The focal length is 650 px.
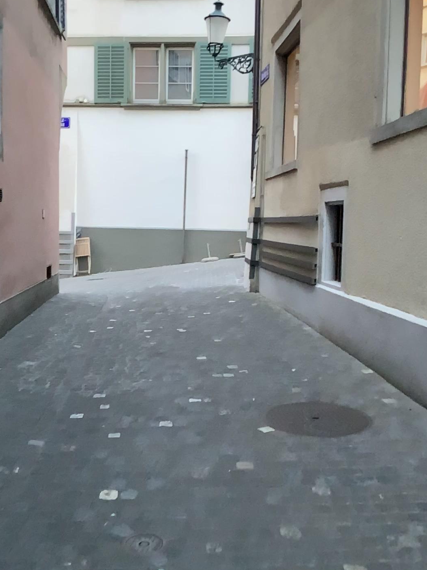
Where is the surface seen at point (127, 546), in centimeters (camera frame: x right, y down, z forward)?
(-36, 109, 275)

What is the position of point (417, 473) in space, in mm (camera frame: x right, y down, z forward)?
(1064, 983, 3483)

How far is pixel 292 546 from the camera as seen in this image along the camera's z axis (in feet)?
9.08

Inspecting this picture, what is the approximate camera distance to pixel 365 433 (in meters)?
4.04

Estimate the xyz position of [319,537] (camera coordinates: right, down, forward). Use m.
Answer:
(0.45, 1.08, 2.85)

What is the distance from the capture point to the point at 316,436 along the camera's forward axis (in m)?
4.01

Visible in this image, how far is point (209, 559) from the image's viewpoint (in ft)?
8.75

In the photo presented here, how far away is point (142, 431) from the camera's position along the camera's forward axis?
13.5 ft

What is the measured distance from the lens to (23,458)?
3630mm

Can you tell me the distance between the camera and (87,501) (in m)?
3.16

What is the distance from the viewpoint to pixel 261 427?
4179 millimetres

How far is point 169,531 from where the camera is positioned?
288 cm
